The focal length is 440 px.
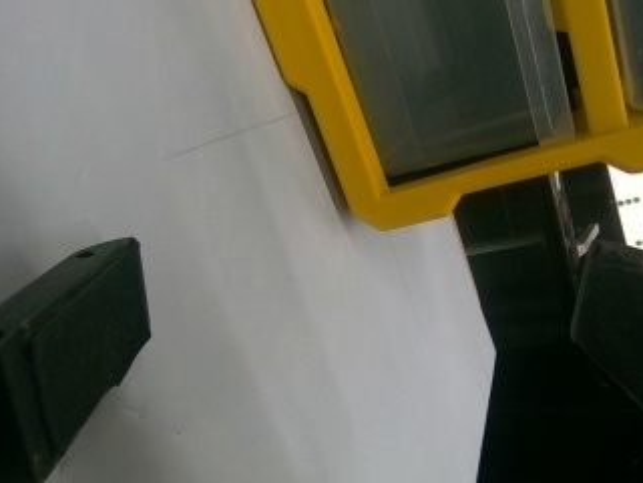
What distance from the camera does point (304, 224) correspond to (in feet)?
0.61

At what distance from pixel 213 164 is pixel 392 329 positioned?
0.465ft

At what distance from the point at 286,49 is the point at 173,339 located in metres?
0.13

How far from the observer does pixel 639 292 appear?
7.5cm

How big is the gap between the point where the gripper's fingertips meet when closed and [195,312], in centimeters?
5.0

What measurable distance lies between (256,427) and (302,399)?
1.05 inches

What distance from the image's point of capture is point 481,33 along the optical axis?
0.16 m

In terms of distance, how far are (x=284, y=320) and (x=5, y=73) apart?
0.357ft

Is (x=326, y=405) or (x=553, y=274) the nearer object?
(x=326, y=405)

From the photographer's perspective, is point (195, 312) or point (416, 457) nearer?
point (195, 312)

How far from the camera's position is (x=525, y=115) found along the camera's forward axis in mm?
168

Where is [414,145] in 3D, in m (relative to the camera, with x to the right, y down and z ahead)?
(0.041, -0.042, 0.191)

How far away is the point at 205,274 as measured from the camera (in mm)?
133

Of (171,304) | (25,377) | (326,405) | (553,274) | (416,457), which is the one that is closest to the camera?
(25,377)

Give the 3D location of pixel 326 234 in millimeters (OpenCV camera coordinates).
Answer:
(2, -3, 199)

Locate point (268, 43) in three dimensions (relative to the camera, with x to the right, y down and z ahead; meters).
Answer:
(-0.023, -0.085, 0.188)

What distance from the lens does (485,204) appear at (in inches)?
57.46

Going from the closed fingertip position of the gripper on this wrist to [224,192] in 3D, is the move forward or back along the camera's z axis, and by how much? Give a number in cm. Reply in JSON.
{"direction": "forward", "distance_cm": 3.5}

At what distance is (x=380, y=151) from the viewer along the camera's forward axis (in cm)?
19.9

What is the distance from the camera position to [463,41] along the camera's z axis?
0.548 ft

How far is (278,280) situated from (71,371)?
0.10m

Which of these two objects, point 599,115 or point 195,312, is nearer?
point 195,312

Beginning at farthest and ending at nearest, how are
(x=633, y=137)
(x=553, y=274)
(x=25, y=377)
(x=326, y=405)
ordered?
(x=553, y=274) → (x=326, y=405) → (x=633, y=137) → (x=25, y=377)

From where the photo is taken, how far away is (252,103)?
0.17m

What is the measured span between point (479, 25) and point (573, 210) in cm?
142.5

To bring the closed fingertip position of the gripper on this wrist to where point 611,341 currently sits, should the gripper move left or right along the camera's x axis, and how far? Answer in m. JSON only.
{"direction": "right", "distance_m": 0.045}

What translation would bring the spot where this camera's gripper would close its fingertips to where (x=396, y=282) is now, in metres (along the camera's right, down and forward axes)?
(0.035, 0.018, 0.145)
